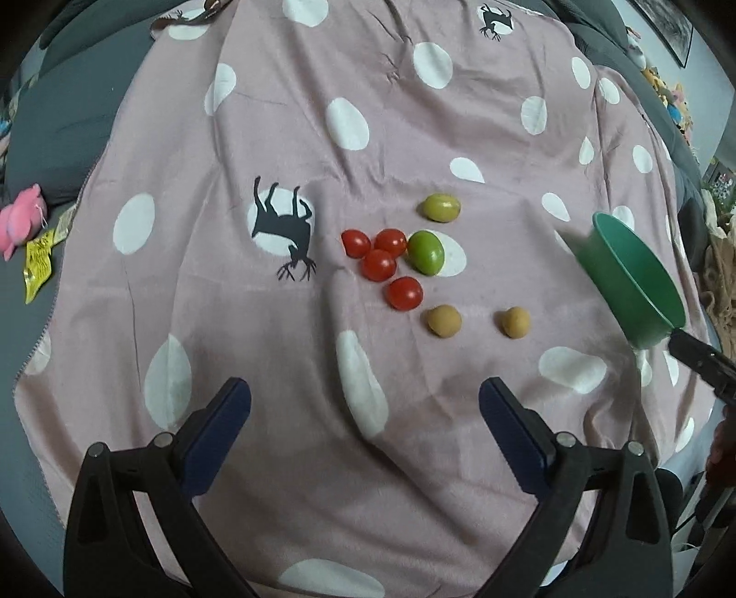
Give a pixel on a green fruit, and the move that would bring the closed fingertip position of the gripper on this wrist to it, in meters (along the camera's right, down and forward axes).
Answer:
(427, 252), offset (0.054, -0.079, 0.121)

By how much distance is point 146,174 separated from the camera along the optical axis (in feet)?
0.735

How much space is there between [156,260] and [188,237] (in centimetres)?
4.5

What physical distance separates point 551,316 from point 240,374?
290mm

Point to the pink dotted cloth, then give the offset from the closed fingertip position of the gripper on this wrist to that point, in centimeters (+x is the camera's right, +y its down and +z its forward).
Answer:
[230, 322], offset (-10.4, -1.8, 6.5)

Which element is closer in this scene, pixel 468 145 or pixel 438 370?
pixel 438 370

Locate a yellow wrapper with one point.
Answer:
(39, 265)

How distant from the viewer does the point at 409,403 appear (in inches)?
6.90

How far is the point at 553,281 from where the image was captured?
27.3cm

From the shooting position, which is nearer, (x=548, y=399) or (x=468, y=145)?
(x=548, y=399)

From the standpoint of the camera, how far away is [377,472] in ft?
0.477

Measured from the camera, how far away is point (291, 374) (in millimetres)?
184

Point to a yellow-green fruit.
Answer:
(440, 207)

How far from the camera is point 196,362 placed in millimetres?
165

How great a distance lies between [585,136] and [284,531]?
2.422 ft

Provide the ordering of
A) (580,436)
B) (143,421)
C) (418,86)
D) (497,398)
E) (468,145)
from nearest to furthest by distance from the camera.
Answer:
(497,398)
(143,421)
(580,436)
(418,86)
(468,145)

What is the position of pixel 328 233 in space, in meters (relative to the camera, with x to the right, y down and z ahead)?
(-0.033, -0.056, 0.228)

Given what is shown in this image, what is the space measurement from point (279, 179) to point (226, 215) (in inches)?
2.56

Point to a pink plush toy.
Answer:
(21, 214)

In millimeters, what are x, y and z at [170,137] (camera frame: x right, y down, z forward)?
(-230, -190, 227)

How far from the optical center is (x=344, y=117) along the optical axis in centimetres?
28.0

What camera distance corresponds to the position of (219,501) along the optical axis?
0.120 metres
